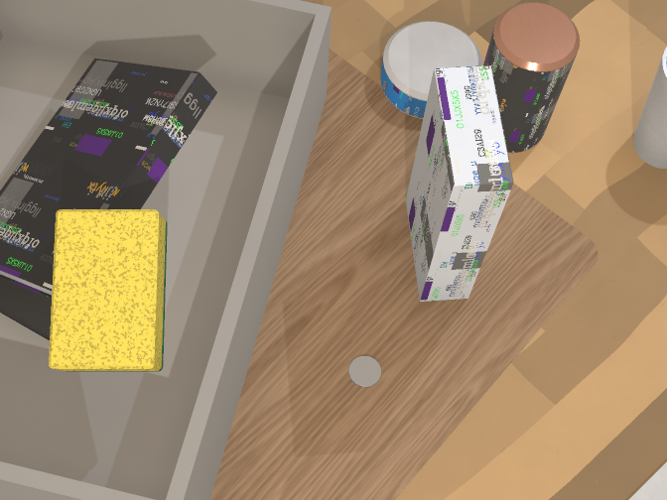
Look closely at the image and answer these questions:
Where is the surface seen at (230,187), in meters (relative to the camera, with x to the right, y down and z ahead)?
(-0.084, -0.051, 0.837)

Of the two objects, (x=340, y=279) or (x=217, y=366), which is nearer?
(x=217, y=366)

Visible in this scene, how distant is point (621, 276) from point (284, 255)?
0.27 meters

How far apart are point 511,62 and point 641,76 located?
0.20 m

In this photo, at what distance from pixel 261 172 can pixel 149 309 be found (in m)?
0.22

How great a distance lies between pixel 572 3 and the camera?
946 mm

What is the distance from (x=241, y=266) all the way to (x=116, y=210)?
91 millimetres

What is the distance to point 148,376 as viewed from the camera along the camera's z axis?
0.76 metres

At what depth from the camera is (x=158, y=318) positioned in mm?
675

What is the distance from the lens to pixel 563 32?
77.4cm

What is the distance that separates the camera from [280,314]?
0.79 meters

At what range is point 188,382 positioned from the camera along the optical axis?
0.76 meters

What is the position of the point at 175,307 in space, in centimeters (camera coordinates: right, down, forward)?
(-12.2, 4.4, 78.7)

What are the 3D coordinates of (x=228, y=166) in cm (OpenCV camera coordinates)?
(-8.7, -7.0, 84.7)

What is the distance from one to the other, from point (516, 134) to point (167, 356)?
334mm

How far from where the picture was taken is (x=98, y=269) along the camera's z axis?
668mm

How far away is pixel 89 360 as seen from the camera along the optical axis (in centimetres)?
65.8

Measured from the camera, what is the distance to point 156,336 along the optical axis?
0.67m

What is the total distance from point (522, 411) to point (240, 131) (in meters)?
0.33
